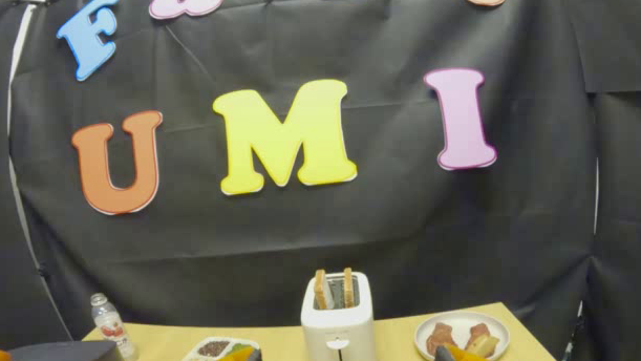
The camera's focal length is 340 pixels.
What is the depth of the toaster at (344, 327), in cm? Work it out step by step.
Real span ≈ 11.7 cm
Edge pixels: (303, 331), (372, 325)
Span in pixels = √((372 - 303)² + (331 - 325)²) = 69 px
Depth = focal length × real span / span in pixels = 340 × 11.7 / 69 = 57.7 cm
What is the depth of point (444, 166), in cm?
84.2
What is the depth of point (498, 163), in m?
0.839
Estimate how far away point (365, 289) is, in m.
0.645
